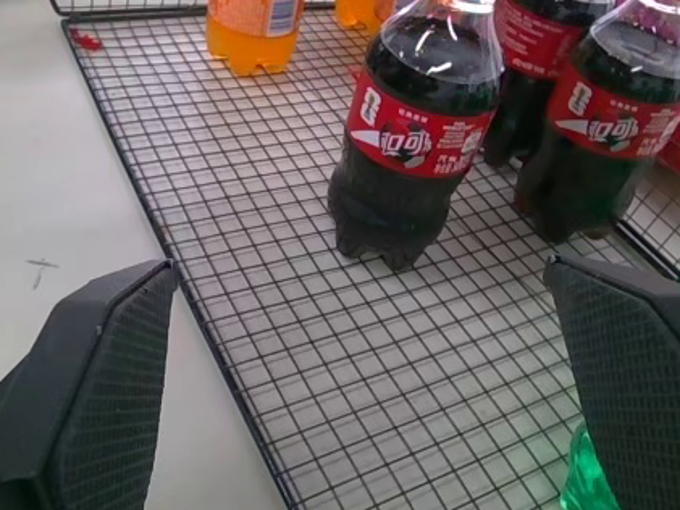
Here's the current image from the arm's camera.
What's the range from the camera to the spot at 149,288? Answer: 0.091 m
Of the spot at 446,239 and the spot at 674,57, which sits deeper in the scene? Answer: The spot at 446,239
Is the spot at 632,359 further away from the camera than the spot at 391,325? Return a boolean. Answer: False
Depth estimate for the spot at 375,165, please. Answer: 0.281 m
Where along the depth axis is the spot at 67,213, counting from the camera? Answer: 0.303 m
